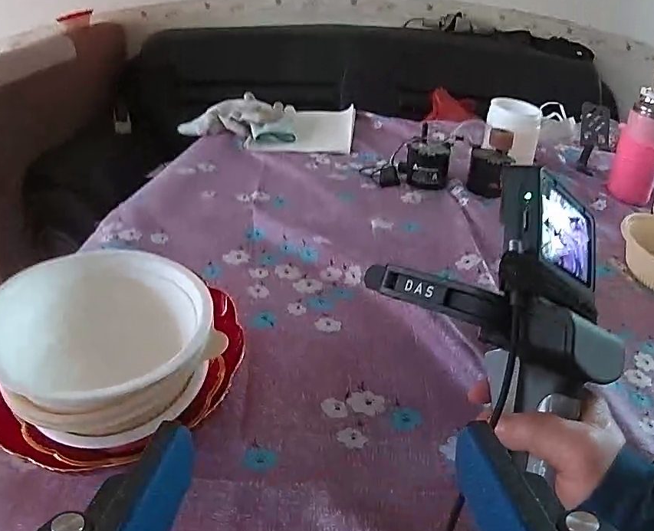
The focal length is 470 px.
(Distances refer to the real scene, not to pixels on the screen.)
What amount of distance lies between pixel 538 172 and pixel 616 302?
0.902 feet

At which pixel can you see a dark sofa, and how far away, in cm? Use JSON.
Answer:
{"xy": [366, 71], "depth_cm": 159.8}

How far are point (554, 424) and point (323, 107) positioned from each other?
157.0 cm

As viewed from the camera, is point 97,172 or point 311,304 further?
point 97,172

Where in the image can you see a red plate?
[37, 439]

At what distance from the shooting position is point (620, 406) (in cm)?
31.8

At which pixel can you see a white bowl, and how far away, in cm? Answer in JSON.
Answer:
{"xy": [94, 324], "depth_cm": 29.3}

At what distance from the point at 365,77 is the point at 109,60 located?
102.2cm

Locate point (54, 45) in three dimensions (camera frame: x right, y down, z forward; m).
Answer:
(-0.941, -0.790, 1.319)

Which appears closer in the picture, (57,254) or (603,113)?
(603,113)

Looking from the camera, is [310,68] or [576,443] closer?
[576,443]

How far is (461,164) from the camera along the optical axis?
64.0 cm

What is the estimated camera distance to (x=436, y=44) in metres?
1.54

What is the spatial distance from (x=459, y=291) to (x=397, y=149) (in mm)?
533

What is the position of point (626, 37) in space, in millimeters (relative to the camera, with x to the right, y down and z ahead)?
(1265, -1002, 1544)

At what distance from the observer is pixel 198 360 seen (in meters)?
0.25

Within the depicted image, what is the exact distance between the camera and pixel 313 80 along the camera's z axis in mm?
1625

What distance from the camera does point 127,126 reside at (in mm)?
1590

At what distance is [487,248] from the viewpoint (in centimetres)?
50.1

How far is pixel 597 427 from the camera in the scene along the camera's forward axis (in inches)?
8.36

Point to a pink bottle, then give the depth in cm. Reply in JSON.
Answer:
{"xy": [639, 155], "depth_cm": 59.6}
